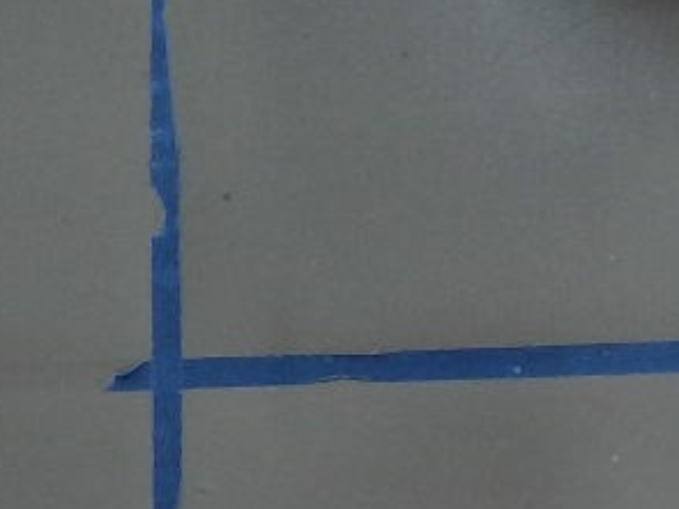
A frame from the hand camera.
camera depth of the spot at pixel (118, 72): 36.8 cm
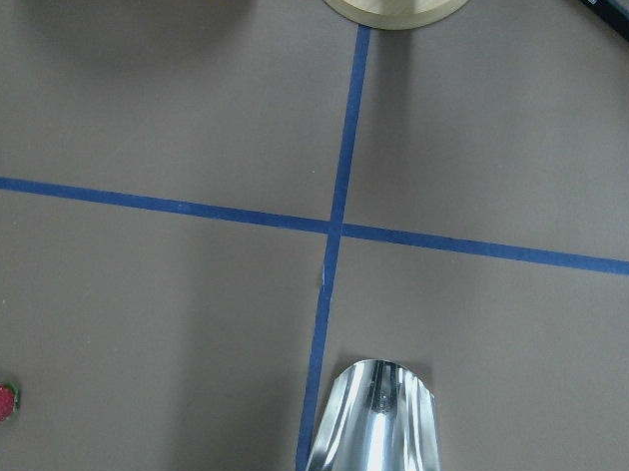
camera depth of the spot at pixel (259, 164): 35.9 cm
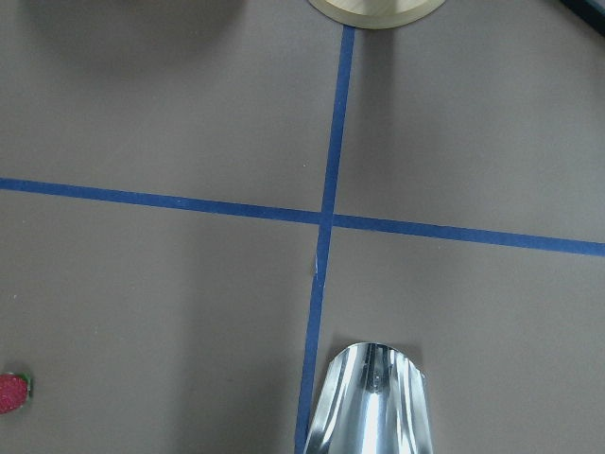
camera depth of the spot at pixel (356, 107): 35.3 cm
